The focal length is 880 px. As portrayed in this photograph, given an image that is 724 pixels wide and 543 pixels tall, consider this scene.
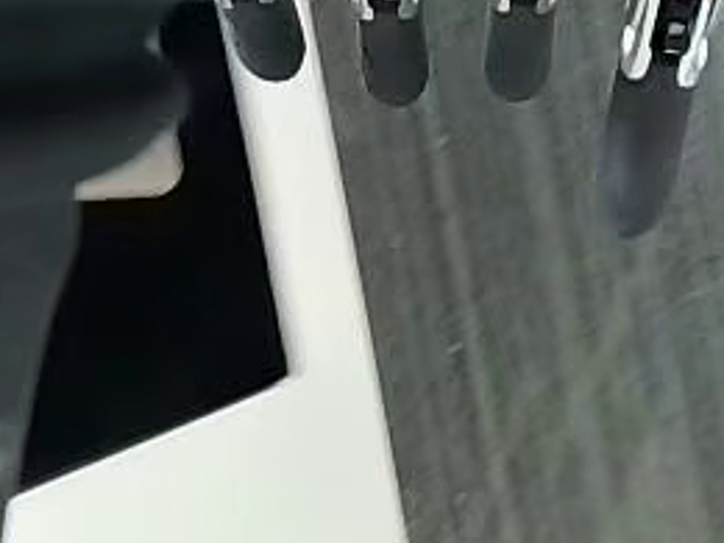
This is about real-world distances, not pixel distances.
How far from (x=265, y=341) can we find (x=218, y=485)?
100 mm

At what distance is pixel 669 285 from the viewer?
1.904 ft

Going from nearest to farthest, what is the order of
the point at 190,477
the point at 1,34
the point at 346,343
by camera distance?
the point at 1,34
the point at 190,477
the point at 346,343

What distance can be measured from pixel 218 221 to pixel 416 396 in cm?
21.2

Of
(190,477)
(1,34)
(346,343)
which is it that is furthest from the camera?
(346,343)

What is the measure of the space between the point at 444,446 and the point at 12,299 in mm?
627

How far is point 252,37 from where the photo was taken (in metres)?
0.196

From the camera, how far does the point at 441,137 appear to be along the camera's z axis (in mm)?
636

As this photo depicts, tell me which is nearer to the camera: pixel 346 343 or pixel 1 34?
pixel 1 34

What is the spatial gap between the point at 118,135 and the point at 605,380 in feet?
1.914

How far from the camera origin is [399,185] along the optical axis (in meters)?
0.656

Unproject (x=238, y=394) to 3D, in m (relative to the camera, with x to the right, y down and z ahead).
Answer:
(-0.075, 0.075, 0.568)

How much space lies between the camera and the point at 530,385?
0.635 m

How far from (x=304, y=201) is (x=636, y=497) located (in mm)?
319

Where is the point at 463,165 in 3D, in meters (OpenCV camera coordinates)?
(0.075, -0.077, 0.631)

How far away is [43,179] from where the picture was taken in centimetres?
6.2

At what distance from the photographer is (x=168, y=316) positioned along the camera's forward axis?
520 mm

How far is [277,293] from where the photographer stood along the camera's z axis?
0.618m

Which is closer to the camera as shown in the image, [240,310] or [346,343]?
[240,310]

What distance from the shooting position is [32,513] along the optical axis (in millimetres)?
429

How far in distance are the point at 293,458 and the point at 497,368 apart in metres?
0.157

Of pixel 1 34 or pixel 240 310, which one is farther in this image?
pixel 240 310

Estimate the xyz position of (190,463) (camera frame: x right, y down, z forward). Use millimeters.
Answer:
(-95, 108, 525)
